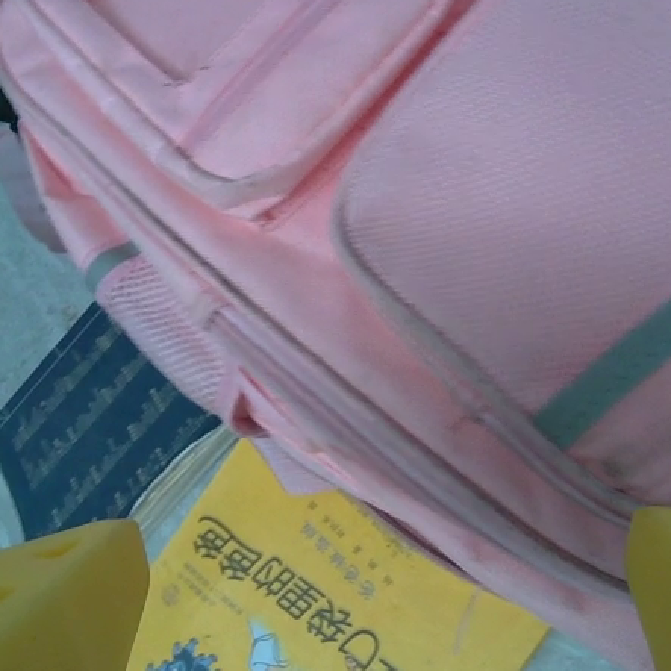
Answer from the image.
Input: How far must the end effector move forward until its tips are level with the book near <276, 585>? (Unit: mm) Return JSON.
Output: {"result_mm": 101}
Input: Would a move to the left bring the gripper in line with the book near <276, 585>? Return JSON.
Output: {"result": true}
